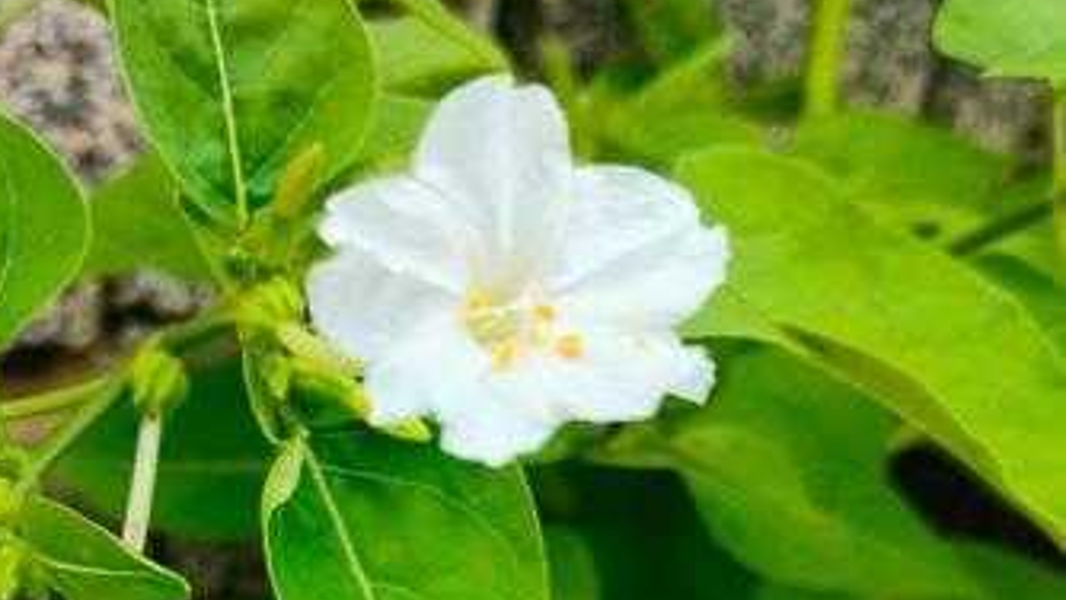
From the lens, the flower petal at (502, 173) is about 31.3 centimeters away.
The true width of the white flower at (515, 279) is 3.2 centimeters.
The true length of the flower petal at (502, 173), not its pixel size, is 1.7 centimeters.
